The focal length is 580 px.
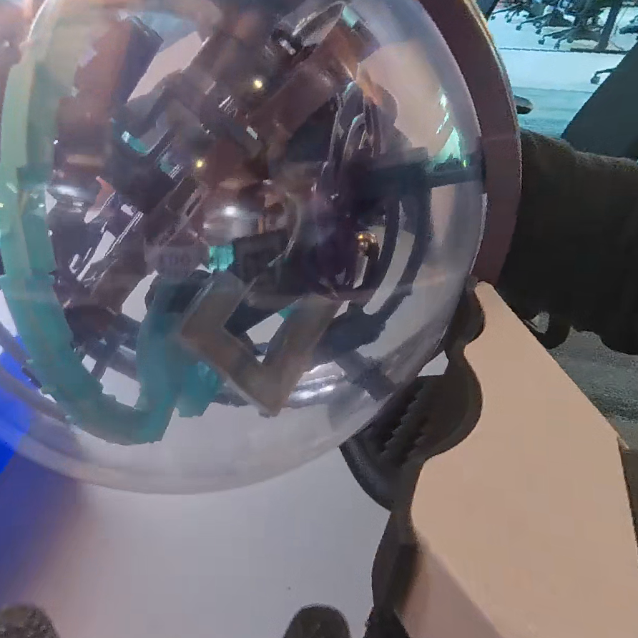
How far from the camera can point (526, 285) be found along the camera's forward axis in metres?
0.44

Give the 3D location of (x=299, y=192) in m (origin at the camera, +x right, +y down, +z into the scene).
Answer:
(-0.005, -0.025, 0.114)

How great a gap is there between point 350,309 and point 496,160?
42 mm

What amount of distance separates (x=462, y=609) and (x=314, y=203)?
0.07 m

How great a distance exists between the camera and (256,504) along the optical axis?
0.38 meters

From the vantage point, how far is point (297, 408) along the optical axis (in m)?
0.12

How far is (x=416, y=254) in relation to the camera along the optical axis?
127mm

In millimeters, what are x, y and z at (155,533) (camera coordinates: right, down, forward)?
(-104, 135, 349)

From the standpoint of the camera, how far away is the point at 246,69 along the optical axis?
10.7cm

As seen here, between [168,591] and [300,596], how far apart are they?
0.07m

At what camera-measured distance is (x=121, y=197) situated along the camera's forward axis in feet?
0.34

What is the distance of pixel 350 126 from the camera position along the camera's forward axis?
0.380 ft

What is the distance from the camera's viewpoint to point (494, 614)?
0.07 metres

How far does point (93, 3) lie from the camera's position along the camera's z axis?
9.8cm

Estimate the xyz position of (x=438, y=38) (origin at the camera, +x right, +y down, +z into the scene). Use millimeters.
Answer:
(21, -53, 118)
